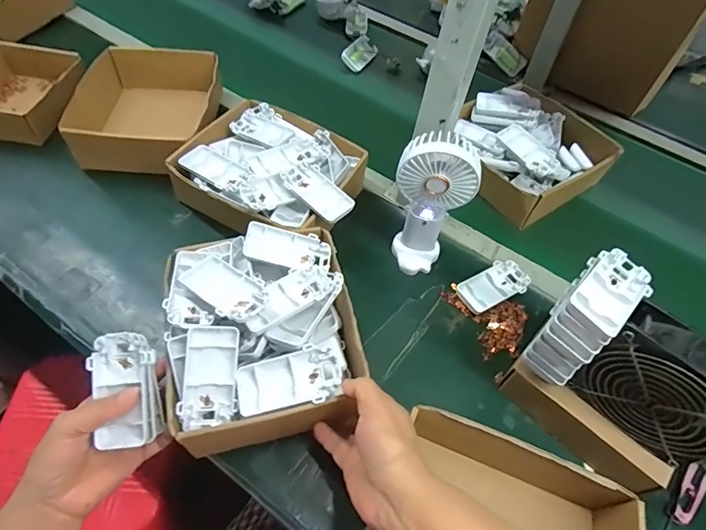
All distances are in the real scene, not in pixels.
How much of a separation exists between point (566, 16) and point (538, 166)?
0.326m

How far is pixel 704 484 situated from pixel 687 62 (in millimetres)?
1003

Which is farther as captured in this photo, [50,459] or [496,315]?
[496,315]

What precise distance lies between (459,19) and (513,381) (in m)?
0.374

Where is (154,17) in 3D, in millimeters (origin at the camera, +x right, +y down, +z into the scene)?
(-518, -646, 1159)

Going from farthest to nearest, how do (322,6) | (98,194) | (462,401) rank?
1. (322,6)
2. (98,194)
3. (462,401)

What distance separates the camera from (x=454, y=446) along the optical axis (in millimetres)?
412

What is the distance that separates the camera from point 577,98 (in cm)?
88.6

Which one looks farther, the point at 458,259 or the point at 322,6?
the point at 322,6

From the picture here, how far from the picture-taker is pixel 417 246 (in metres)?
0.571

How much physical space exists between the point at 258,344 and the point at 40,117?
0.524 m

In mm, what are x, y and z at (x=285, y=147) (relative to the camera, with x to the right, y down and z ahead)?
(-90, -157, 596)

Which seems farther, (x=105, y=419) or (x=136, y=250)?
(x=136, y=250)

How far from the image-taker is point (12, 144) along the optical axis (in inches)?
26.58

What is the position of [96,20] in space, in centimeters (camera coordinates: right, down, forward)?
(-51.3, -48.8, 88.7)

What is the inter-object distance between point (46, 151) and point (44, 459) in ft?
1.711

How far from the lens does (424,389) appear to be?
19.62 inches

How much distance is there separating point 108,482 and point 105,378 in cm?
8.8

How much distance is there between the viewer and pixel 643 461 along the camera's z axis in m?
0.427

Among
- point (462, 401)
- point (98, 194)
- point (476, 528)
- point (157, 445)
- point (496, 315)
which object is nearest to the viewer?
point (476, 528)

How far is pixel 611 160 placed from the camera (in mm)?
675

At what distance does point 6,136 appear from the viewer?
0.663m

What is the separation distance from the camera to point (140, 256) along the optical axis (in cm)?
56.4
